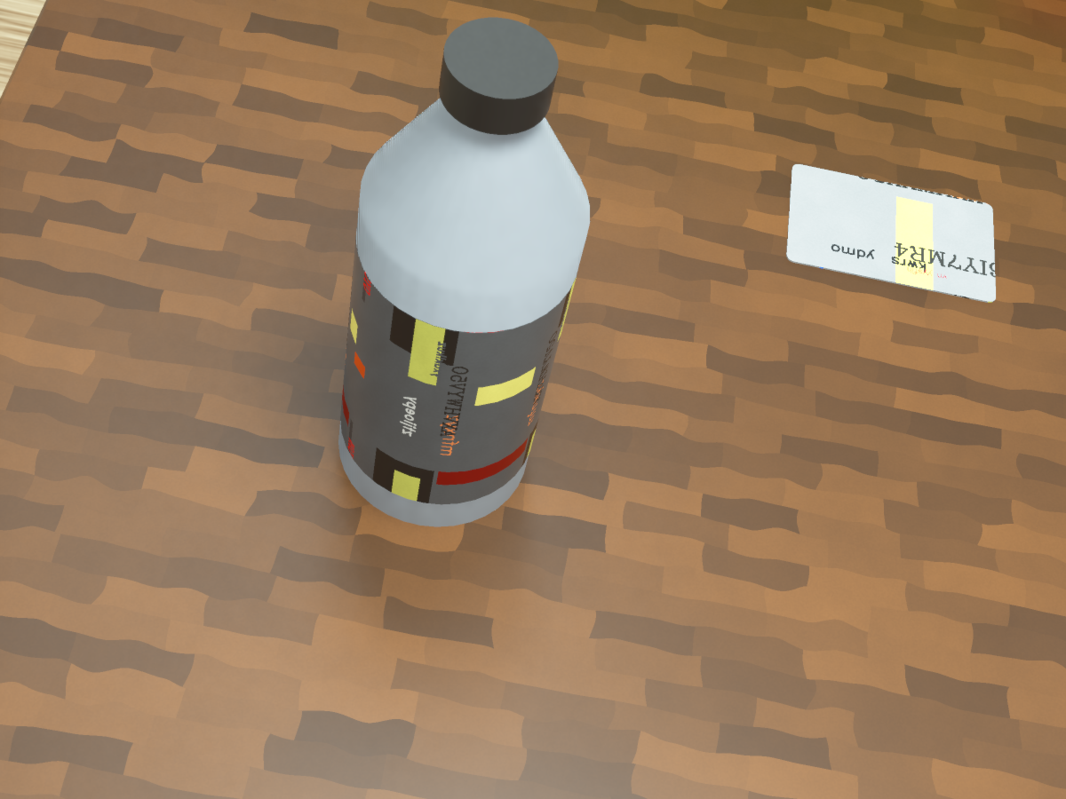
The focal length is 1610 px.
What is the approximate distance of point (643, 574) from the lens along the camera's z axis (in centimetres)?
55.0

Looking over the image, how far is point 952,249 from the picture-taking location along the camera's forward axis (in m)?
0.657

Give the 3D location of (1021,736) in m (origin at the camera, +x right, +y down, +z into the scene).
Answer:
(0.162, 0.112, 0.536)

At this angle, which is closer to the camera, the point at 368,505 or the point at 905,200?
the point at 368,505

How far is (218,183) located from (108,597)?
18.1 centimetres

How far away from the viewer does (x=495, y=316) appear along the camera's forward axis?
455 mm

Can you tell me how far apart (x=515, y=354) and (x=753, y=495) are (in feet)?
0.456

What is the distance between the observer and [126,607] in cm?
51.6

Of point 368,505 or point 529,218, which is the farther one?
point 368,505

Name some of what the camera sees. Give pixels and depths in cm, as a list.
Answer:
- card (891, 233): 65.8 cm

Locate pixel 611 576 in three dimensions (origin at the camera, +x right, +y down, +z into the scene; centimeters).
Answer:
(2.7, 6.0, 54.8)

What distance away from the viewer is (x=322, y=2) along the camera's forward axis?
0.688 metres

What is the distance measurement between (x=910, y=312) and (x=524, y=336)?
0.741 feet

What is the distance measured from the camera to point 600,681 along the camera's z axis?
0.525 m

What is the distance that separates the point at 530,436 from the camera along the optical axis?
53.6 centimetres

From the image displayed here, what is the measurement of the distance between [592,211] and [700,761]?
0.231m

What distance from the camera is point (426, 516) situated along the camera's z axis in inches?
21.40

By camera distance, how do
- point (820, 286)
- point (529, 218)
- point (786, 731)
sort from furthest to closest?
point (820, 286)
point (786, 731)
point (529, 218)
